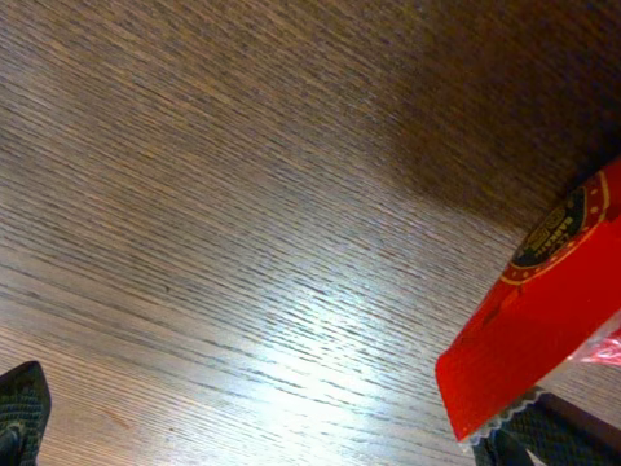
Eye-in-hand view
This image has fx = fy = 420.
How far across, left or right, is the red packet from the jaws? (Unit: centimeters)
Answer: right by 5.5
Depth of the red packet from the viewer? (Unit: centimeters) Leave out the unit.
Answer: 7.1
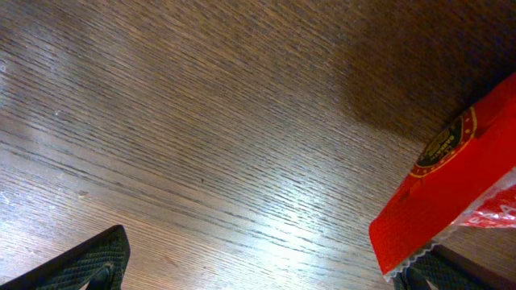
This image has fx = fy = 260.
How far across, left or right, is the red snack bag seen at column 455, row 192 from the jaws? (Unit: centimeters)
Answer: right by 5.5
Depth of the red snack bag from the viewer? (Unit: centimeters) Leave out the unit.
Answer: 7.1
